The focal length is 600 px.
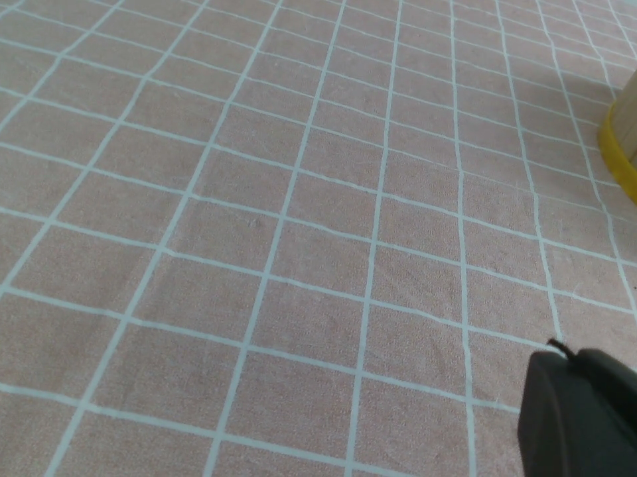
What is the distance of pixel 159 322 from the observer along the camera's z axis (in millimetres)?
243

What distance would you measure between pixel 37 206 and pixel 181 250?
2.58 inches

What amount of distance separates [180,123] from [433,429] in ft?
0.689

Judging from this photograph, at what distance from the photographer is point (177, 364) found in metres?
0.232

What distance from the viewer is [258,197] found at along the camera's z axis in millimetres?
308

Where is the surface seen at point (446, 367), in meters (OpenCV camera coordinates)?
(0.056, 0.056, 0.260)

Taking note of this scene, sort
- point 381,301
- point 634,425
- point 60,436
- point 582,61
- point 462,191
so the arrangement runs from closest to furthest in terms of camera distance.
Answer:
point 634,425
point 60,436
point 381,301
point 462,191
point 582,61

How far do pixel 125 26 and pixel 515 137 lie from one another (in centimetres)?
26.8

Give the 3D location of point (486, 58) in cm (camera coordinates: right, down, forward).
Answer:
(13.6, -14.7, 48.7)

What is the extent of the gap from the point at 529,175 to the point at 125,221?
250 millimetres

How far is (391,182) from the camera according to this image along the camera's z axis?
13.49 inches

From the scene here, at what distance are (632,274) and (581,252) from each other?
0.099 feet

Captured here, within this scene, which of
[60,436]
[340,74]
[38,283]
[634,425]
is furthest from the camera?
[340,74]

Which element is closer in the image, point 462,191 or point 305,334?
point 305,334

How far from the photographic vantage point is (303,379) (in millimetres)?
240

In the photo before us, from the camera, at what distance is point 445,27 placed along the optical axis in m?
0.512

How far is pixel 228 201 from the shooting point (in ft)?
0.987

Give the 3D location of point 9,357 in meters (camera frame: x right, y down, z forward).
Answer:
(-0.111, 0.043, 0.218)

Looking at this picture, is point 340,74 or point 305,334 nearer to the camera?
point 305,334

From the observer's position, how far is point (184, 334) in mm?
241

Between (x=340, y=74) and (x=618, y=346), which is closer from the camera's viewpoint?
(x=618, y=346)

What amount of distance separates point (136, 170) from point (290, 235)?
0.083m

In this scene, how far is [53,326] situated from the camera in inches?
9.07
